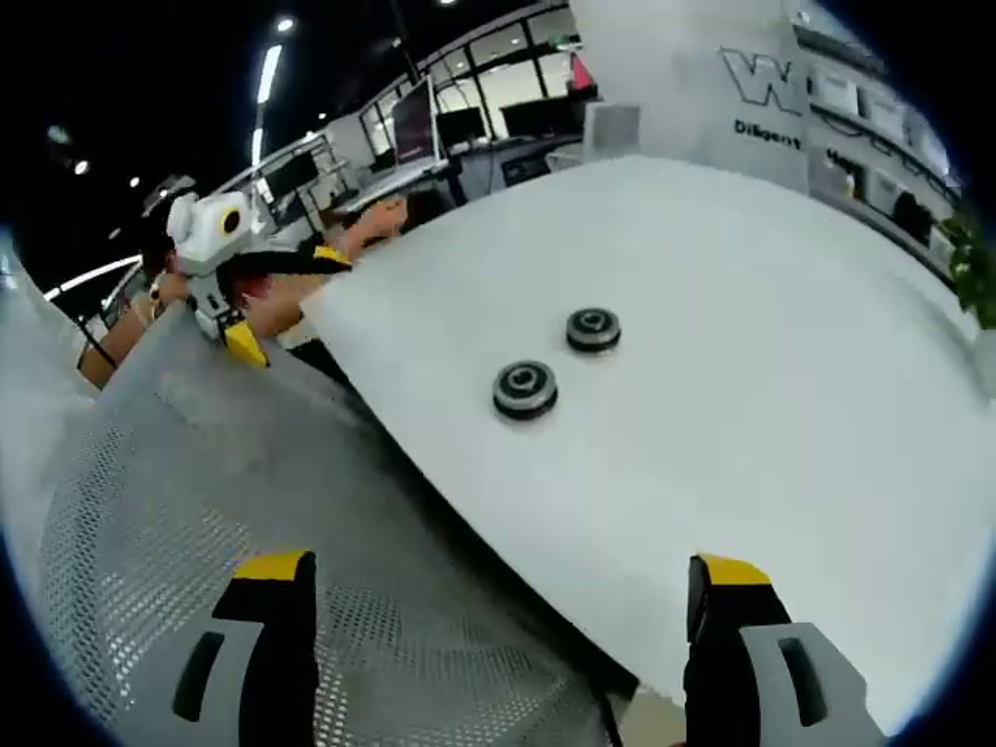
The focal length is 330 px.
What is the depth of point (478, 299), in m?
0.33
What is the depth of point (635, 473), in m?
0.17
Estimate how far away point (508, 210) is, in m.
0.54
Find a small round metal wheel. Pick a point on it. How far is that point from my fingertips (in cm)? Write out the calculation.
Where the fingertips would meet: pixel (511, 548), depth: about 12.5 cm
Small round metal wheel: pixel (526, 382), depth: about 21.2 cm
Ahead = object depth - fingertip depth = 21.2 - 12.5 = 8.7 cm
Right of the fingertips: about 1.2 cm
Down from the fingertips: about -7.2 cm
Straight-line distance = sqrt(ahead^2 + right^2 + down^2) = sqrt(8.7^2 + 1.2^2 + (-7.2)^2) = 11.4 cm
